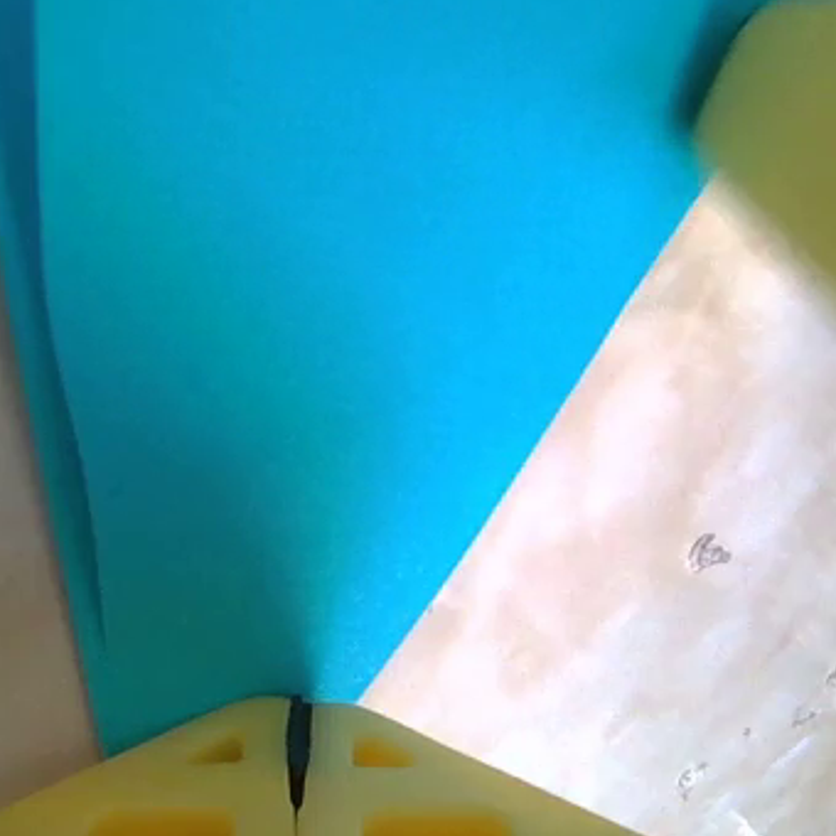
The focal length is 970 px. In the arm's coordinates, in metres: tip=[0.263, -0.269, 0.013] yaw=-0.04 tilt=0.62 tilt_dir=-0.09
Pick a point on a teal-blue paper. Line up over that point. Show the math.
Teal-blue paper: pixel (330, 109)
Where the gripper would land: (282, 738)
Error right in the picture ≈ 0.003 m
Error up in the picture ≈ 0.060 m
Picture right, in the arm's axes = (cos(yaw), sin(yaw)) = (cos(-0.04), sin(-0.04)) = (0.999, -0.040)
Picture up, in the arm's axes = (-sin(yaw), cos(yaw)) = (0.040, 0.999)
Move = error right × picture right + error up × picture up = 0.003 × (0.999, -0.040) + 0.060 × (0.040, 0.999) = (0.005, 0.060) m
Goal = tip + move = (0.263, -0.269) + (0.005, 0.060) = (0.268, -0.209) m
Distance to move = √(0.005² + 0.060²) = 0.060 m
Lined up already (within 0.02 m)? 0.060 ≥ 0.02, so no
